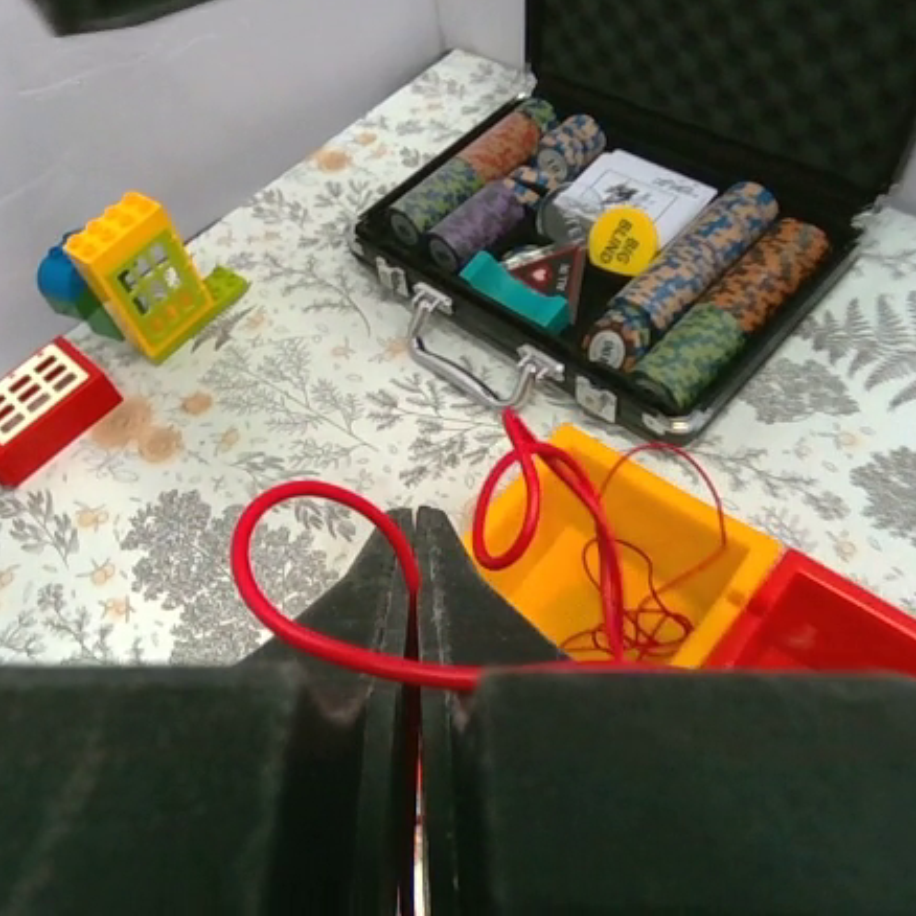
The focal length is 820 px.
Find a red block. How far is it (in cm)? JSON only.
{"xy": [38, 408], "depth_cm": 55.8}
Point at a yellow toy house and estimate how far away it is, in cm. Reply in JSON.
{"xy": [141, 272], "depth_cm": 56.0}
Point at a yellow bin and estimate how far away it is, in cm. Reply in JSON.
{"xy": [699, 521], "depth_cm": 37.7}
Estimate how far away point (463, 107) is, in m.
0.74
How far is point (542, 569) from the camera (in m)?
0.46
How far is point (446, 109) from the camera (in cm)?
74.0
